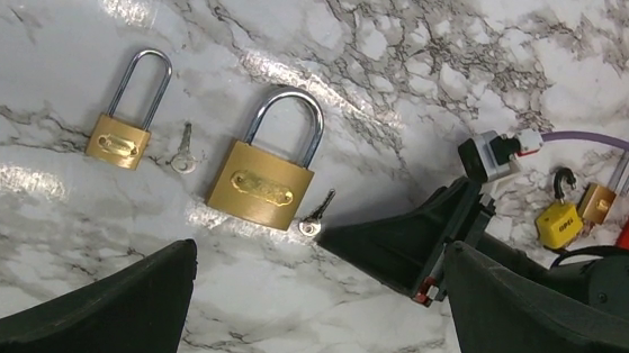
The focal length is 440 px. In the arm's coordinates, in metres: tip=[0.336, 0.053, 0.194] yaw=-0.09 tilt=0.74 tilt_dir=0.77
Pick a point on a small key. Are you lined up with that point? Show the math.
Small key: at (182, 163)
Spot straight below the gripper: (193, 144)
Offset right in the image ≈ -0.008 m
Offset up in the image ≈ -0.012 m
Image right, in the arm's axes = (cos(yaw), sin(yaw)) = (cos(-0.09), sin(-0.09)) = (0.996, -0.090)
Image up, in the arm's axes = (-sin(yaw), cos(yaw)) = (0.090, 0.996)
Move = offset right × image right + offset up × image up = -0.008 × (0.996, -0.090) + (-0.012) × (0.090, 0.996) = (-0.009, -0.011) m
New position = tip + move = (0.336, 0.053) + (-0.009, -0.011) = (0.327, 0.042) m
Length of the move = √((-0.009)² + (-0.011)²) = 0.014 m
Lined up (within 0.02 m)? 0.014 < 0.02, so yes
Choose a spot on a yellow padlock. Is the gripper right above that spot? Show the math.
Yellow padlock: at (560, 223)
Spot straight below the gripper: (193, 144)
Offset right in the image ≈ 0.387 m
Offset up in the image ≈ -0.133 m
Image right, in the arm's axes = (cos(yaw), sin(yaw)) = (cos(-0.09), sin(-0.09)) = (0.996, -0.090)
Image up, in the arm's axes = (-sin(yaw), cos(yaw)) = (0.090, 0.996)
Move = offset right × image right + offset up × image up = 0.387 × (0.996, -0.090) + (-0.133) × (0.090, 0.996) = (0.373, -0.167) m
New position = tip + move = (0.336, 0.053) + (0.373, -0.167) = (0.709, -0.114) m
Length of the move = √(0.373² + (-0.167)²) = 0.409 m
Lined up (within 0.02 m)? 0.409 ≥ 0.02, so no
